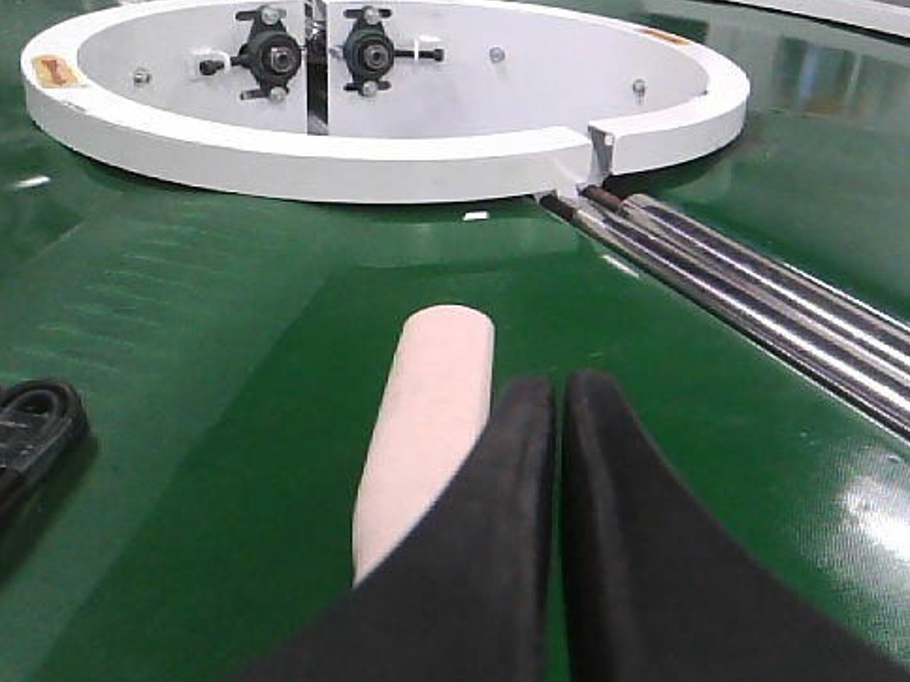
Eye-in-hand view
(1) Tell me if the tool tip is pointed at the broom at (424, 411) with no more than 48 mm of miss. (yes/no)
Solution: No.
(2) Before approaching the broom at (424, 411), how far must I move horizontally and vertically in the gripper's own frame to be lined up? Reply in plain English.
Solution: Move the gripper 44 mm left and 110 mm down.
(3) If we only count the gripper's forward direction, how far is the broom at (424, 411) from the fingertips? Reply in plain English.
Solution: 174 mm along the approach axis.
